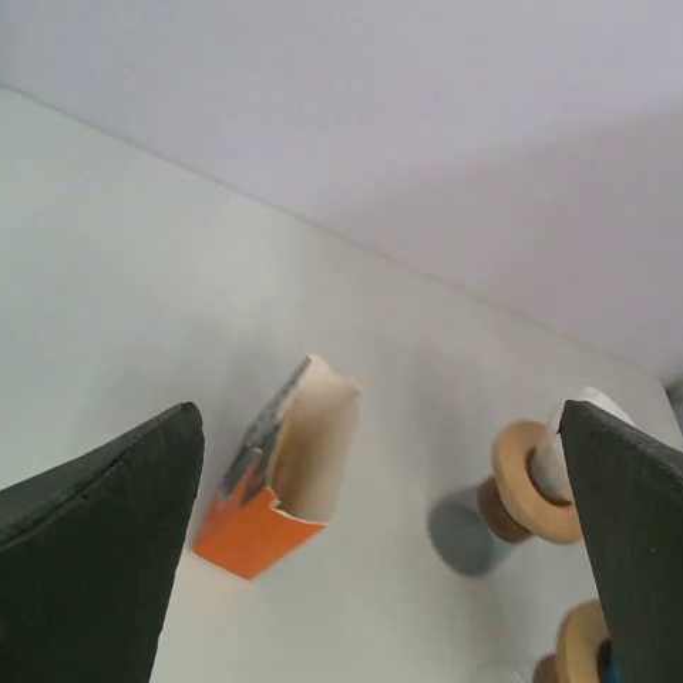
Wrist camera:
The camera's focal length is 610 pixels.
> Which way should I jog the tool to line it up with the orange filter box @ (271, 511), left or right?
Left.
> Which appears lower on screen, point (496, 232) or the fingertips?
The fingertips.
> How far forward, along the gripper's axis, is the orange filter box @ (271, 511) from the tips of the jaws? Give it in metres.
0.099 metres.
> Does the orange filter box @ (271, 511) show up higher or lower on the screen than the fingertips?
Lower.
